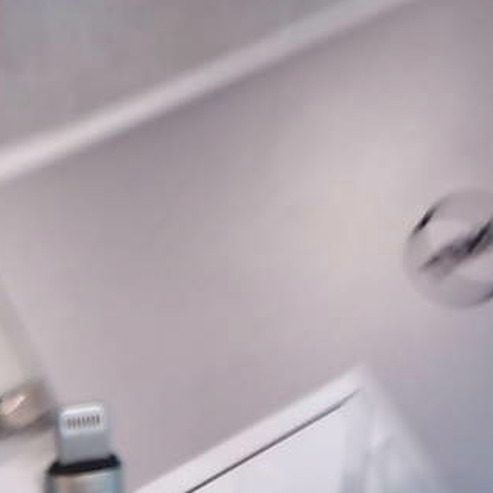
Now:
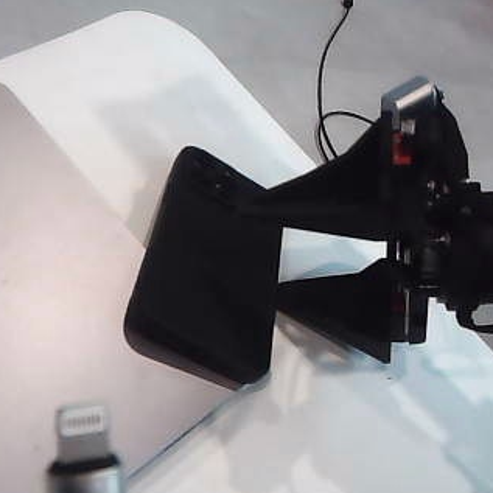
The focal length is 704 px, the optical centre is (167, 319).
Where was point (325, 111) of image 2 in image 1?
out of view
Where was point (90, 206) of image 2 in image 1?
out of view
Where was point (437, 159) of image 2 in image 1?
out of view
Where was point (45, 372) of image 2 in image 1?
out of view
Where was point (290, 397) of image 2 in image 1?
out of view
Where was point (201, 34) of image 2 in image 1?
out of view
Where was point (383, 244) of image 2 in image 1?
out of view
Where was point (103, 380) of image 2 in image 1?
out of view
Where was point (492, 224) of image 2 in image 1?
moved
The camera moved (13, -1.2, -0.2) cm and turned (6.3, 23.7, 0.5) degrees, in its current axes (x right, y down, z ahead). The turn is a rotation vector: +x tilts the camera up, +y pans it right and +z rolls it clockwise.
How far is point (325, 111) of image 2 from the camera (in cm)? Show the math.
Same point in image 1: out of view, so can't triangulate
Depth ≈ 183.8 cm
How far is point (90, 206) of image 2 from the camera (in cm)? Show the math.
Same point in image 1: out of view, so can't triangulate
Depth ≈ 39.0 cm
